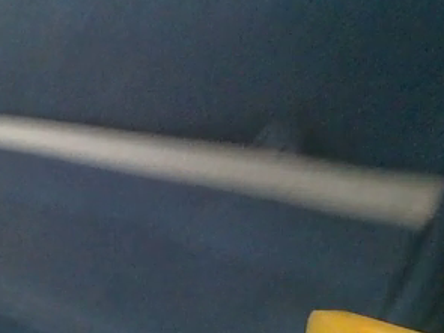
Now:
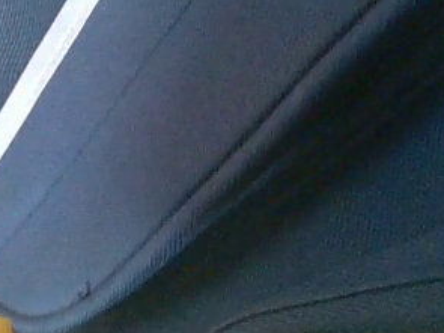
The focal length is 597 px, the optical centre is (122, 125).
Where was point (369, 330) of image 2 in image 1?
on the gripper
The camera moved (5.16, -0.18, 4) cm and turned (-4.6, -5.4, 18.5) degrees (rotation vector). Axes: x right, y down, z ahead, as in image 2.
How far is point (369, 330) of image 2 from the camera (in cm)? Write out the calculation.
Same point in image 1: it moves with the camera, so can't triangulate
Depth by eye ≈ 7.3 cm
